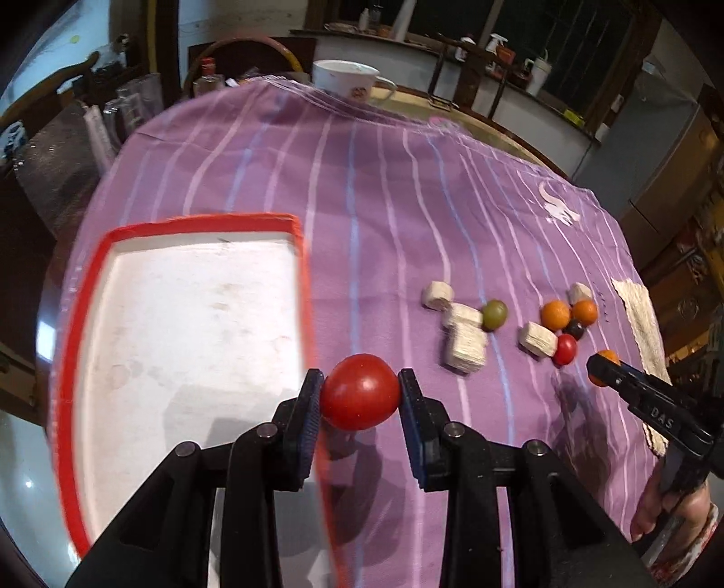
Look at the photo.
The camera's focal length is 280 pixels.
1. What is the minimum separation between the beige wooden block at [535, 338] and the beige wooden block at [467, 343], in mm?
60mm
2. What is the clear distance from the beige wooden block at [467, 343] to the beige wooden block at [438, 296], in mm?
26mm
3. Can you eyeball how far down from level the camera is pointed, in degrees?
57°
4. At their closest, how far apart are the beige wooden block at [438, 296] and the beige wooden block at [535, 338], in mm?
80mm
